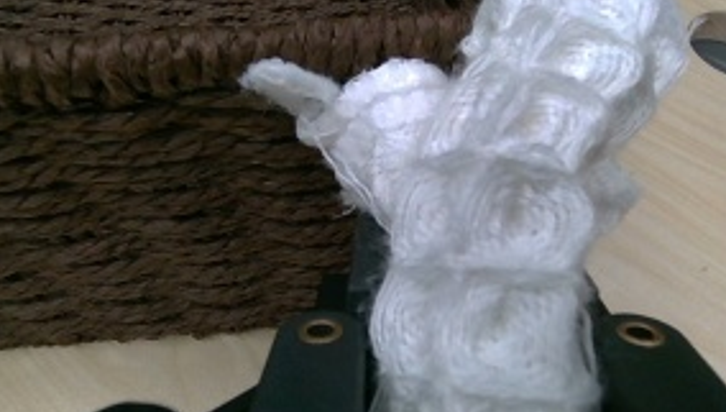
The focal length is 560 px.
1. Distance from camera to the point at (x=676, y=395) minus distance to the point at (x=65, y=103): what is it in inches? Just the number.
-1.0
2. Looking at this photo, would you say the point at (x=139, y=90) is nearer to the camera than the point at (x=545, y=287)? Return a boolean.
False
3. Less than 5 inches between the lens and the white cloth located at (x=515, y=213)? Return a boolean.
True
